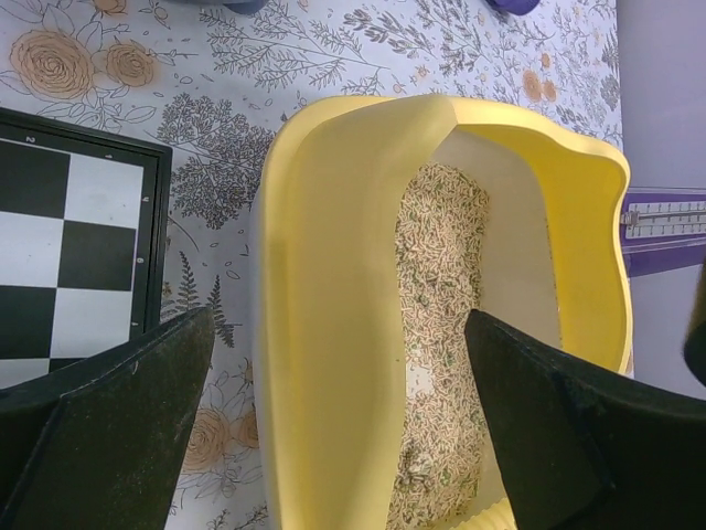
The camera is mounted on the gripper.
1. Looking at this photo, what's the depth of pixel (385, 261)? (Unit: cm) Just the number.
19
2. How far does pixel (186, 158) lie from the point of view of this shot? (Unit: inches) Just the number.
11
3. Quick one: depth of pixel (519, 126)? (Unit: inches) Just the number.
10
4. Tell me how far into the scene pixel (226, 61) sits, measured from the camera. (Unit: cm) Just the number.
30
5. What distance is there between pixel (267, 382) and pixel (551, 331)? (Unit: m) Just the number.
0.27
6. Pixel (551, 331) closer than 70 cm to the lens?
yes
